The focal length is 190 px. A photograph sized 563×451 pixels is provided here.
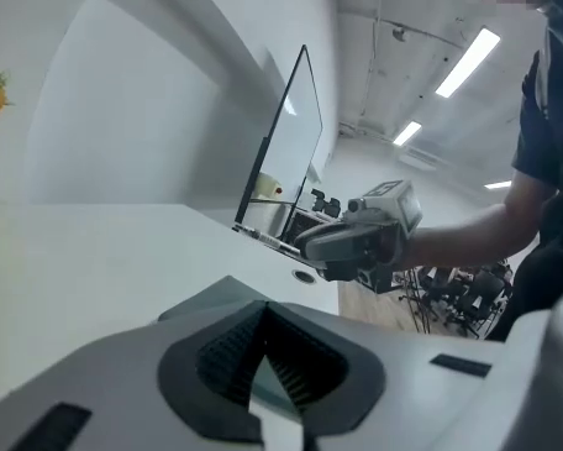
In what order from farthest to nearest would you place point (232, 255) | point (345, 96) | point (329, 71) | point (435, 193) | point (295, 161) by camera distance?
point (435, 193) → point (345, 96) → point (329, 71) → point (295, 161) → point (232, 255)

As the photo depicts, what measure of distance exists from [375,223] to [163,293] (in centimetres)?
29.5

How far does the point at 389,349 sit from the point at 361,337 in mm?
12

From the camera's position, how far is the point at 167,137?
62.2cm

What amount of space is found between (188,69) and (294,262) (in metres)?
0.830

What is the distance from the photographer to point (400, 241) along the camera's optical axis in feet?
0.707

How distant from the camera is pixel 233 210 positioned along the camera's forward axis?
144.0cm

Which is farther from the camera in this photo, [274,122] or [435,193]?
[435,193]

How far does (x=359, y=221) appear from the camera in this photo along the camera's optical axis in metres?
0.254

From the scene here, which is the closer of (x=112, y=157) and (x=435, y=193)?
(x=112, y=157)

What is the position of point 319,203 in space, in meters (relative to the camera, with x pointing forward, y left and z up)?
(3.759, -0.772, 0.451)

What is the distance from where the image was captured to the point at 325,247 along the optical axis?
0.202 metres

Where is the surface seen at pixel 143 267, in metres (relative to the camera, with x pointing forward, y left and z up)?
(0.243, 0.212, -0.069)

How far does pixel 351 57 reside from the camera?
6.587 feet

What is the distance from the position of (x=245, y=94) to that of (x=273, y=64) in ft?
0.788

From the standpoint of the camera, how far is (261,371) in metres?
0.161

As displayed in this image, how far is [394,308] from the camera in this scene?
2.271 m

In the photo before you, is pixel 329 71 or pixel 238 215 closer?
pixel 238 215

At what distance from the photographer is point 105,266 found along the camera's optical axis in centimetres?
19.8

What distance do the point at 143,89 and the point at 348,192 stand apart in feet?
16.677

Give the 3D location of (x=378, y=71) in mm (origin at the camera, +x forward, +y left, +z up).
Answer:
(2157, -1543, 2316)

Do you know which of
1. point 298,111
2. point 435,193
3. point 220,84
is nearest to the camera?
point 220,84

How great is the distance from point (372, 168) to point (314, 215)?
11.073 feet
